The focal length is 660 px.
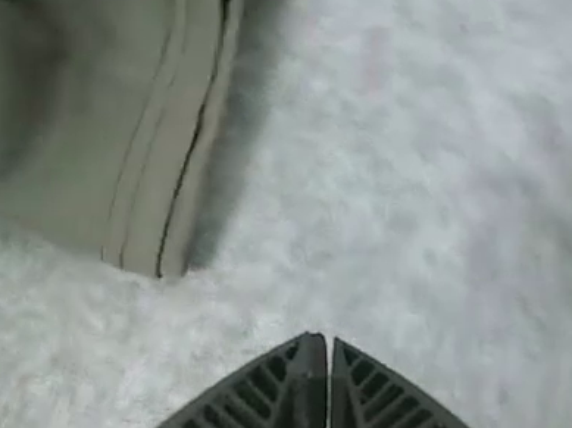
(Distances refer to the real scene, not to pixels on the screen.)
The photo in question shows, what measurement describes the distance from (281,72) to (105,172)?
7.2 cm

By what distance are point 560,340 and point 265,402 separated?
17.3 centimetres

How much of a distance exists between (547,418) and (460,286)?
0.063 metres

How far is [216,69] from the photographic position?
0.803 feet

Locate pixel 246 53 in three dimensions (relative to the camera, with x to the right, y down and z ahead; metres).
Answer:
(-0.014, -0.057, 0.245)

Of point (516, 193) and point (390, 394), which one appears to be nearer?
point (390, 394)

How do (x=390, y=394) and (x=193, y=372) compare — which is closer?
(x=390, y=394)

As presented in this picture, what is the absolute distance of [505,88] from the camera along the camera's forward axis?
24.2 centimetres

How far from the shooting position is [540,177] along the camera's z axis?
24.2 cm

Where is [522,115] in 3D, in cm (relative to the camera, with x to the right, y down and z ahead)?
(8.8, -3.7, 24.2)

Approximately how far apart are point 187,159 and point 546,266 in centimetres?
14.0

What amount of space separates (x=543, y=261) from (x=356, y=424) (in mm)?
166

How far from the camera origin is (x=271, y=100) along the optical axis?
0.245m

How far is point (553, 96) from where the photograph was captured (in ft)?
0.790

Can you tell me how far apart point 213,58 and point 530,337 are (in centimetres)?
15.7

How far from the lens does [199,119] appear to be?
245mm

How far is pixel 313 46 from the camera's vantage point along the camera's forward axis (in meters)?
0.244

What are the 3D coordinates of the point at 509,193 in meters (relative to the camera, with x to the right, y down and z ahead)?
(0.084, -0.008, 0.243)

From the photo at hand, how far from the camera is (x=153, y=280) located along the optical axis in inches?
9.83

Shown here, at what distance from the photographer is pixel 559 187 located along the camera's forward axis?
242mm
